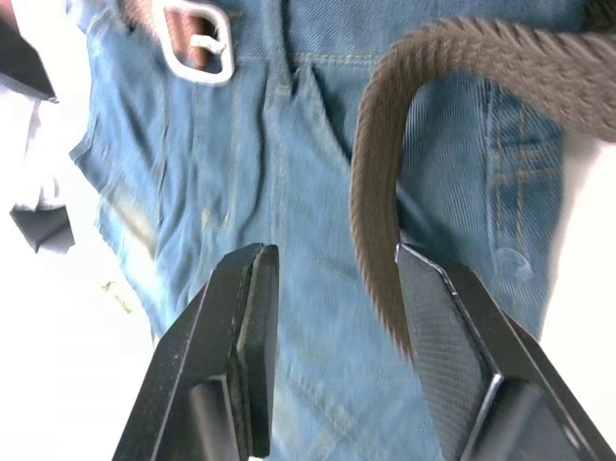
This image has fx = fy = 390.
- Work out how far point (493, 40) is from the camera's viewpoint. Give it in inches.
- 3.6 in.
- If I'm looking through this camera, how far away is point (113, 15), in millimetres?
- 302 mm.
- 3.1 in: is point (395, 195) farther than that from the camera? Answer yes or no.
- Yes.
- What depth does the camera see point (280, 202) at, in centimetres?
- 22.8 cm.
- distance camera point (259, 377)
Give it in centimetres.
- 6.2 cm.
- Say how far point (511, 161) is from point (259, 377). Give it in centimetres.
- 10.6 cm.
